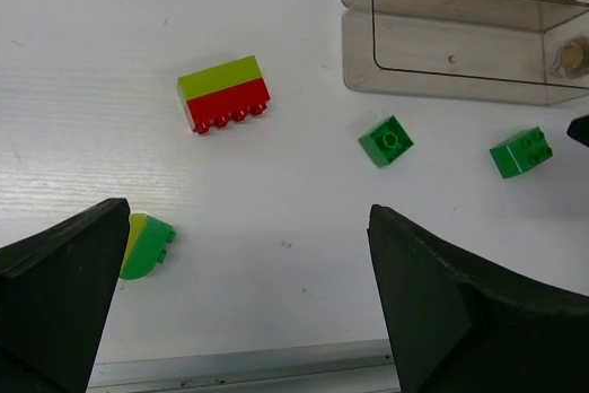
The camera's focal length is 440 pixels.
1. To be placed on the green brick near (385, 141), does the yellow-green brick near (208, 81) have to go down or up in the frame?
down
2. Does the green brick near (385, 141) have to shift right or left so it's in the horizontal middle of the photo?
left
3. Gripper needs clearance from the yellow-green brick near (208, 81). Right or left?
right
